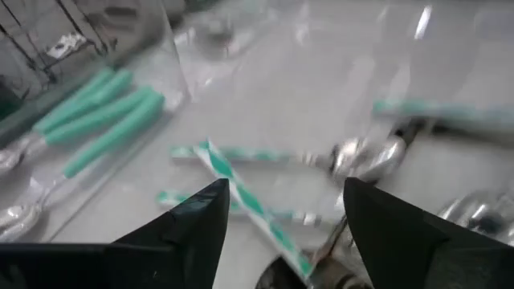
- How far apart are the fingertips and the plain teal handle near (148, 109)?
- Roughly 0.196 meters.
